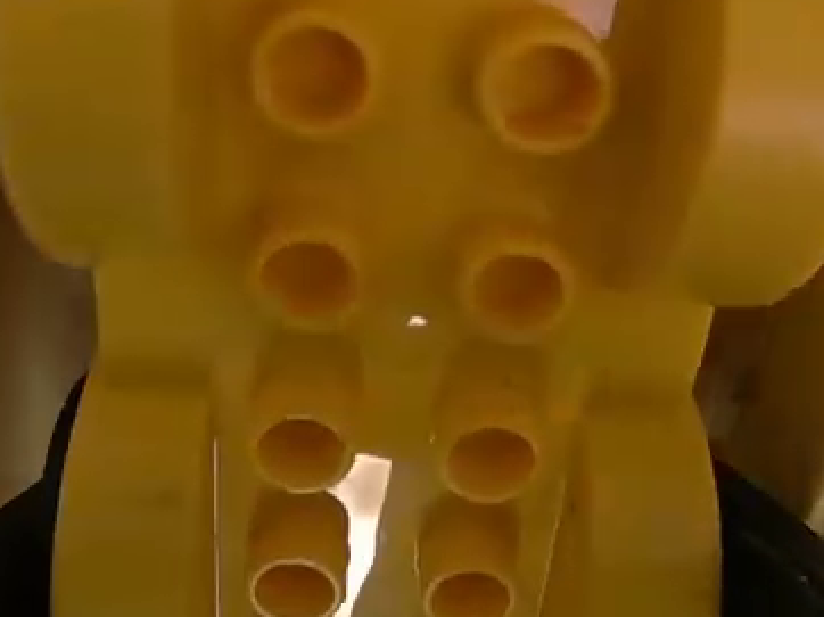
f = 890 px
How far is it from the fingertips to the yellow block @ column 422, row 224?
Answer:
4.1 centimeters
